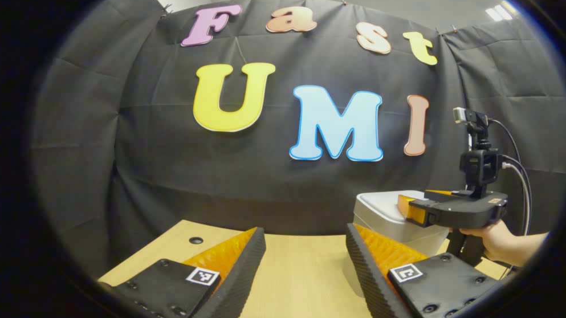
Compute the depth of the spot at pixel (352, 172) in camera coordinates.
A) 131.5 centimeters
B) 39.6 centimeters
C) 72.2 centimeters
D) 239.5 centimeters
C) 72.2 centimeters

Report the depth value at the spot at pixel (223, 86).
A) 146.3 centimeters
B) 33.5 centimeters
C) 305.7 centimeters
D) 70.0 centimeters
D) 70.0 centimeters

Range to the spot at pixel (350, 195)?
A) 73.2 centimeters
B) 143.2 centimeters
A) 73.2 centimeters

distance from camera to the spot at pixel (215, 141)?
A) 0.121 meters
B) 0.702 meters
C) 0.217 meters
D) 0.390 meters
B) 0.702 meters

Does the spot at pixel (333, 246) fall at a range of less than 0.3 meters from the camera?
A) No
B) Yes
A) No

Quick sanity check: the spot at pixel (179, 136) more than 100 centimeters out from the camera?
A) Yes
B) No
B) No

